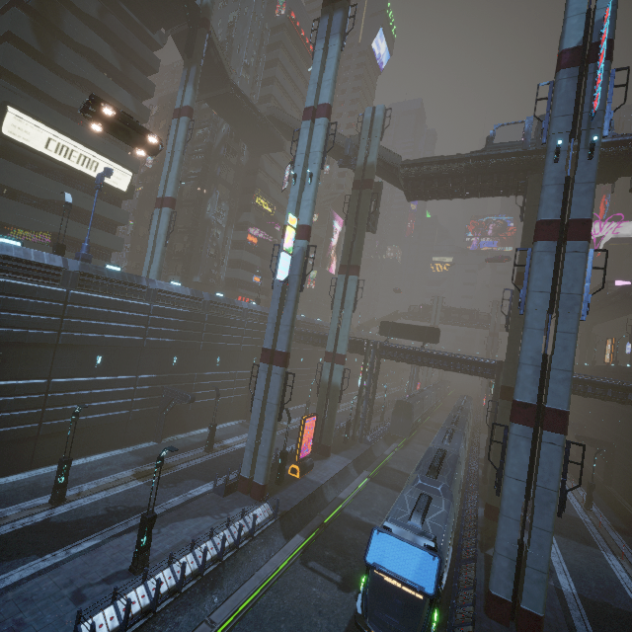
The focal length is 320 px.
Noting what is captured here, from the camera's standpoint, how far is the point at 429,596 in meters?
10.8

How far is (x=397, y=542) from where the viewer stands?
12.1m

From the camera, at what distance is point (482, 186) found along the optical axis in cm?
3000

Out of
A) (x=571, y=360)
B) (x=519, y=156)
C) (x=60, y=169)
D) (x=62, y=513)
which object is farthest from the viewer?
(x=60, y=169)

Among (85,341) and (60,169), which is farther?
(60,169)

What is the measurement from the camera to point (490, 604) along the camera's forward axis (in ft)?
48.4

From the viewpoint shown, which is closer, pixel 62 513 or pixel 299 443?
pixel 62 513

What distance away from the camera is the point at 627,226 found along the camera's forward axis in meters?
78.3

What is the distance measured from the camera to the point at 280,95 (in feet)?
171

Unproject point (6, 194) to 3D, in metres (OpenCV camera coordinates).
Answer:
(-26.73, -10.53, 27.28)

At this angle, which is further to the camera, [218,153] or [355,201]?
[218,153]

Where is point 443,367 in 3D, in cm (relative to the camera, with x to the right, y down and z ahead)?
(1368, 555, 3381)

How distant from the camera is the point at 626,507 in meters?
31.0

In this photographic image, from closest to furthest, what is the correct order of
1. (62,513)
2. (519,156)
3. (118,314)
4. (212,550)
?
1. (212,550)
2. (62,513)
3. (118,314)
4. (519,156)

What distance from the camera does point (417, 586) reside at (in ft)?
36.2

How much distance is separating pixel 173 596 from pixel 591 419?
57.3 metres

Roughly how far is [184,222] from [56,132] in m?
19.2

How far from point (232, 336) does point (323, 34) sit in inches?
1096

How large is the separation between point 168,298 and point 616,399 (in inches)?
1577

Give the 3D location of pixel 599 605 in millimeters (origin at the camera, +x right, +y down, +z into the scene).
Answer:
(15119, 15435, 16828)

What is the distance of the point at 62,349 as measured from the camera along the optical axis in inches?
839

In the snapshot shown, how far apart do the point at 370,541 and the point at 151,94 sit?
46.1 metres

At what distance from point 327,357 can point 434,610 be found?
21720 mm
